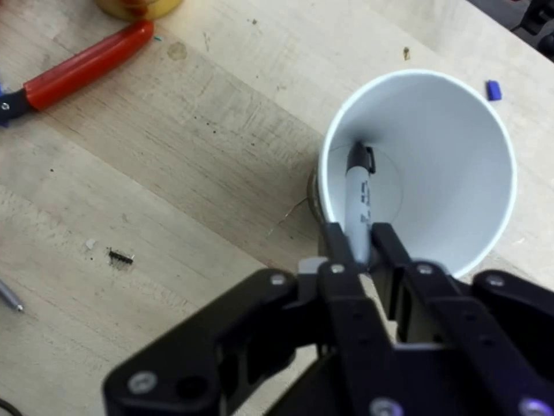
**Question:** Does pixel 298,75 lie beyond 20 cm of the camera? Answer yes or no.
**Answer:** yes

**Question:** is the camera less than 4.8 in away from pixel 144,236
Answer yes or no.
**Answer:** no

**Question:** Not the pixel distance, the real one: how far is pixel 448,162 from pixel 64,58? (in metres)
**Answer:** 0.24

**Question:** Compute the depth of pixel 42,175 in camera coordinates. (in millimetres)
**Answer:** 267

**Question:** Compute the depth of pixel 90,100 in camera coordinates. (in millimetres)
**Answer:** 271

